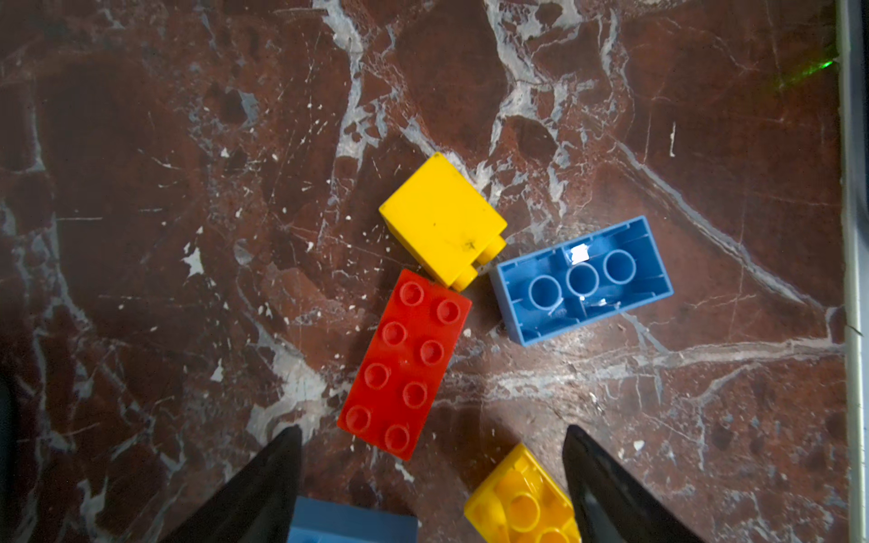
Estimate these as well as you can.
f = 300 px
**If the arm must stay on the far side of the small yellow brick at column 439, row 216 from the blue brick at column 575, row 283, which side of the small yellow brick at column 439, row 216 should it be on, left or right?
A) left
B) right**
A

**For a narrow frame that holds only half the photo, left or right, which half should go in so the blue brick at column 575, row 283 is excluded?
A) left
B) right**
A

